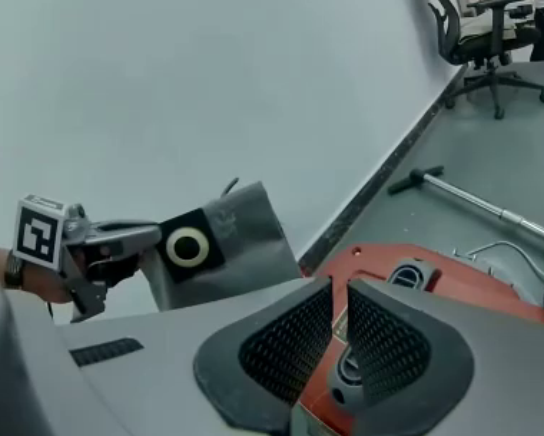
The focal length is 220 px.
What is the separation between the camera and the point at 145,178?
0.50 m

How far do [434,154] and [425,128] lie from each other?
0.28 metres

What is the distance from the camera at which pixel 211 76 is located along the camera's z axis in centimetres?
47.9

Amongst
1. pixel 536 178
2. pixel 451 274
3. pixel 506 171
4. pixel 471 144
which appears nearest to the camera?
pixel 451 274

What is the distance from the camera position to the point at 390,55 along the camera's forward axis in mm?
697

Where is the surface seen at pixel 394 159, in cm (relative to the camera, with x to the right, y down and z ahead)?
(55.7, -25.6, 86.6)

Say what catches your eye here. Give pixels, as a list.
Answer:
- bag (221, 228)

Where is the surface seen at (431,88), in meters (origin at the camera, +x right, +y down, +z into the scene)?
(0.933, -0.767, 0.911)

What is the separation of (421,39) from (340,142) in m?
0.93

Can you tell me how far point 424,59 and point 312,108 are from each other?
0.92 metres

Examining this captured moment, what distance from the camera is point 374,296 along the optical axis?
0.09 meters

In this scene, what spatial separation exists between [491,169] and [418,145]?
0.42 meters

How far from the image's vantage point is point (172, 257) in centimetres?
30.9

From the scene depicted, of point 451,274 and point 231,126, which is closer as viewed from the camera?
point 451,274

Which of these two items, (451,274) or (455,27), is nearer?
(451,274)

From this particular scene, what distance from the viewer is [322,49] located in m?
0.57

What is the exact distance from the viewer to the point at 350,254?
24.0 centimetres

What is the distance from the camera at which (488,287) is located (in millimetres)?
130
